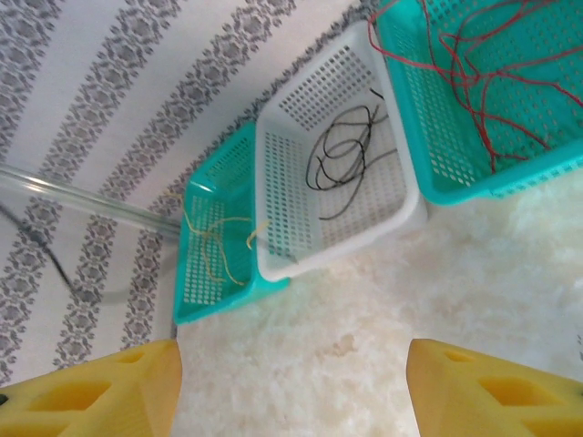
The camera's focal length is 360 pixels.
**Question:** Which of the spot at pixel (335, 44) or the spot at pixel (438, 346) is the shorter distance from the camera?
**Answer:** the spot at pixel (438, 346)

**Question:** what depth is the spot at pixel (257, 299) at
I need it in mm.
**Answer:** 657 mm

**Question:** I'm wondering how far the spot at pixel (438, 346) is from the spot at pixel (102, 198). I need it in mm.
**Answer:** 1017 mm

**Question:** i need the depth for the spot at pixel (145, 174)
I need it in mm.
**Answer:** 884 mm

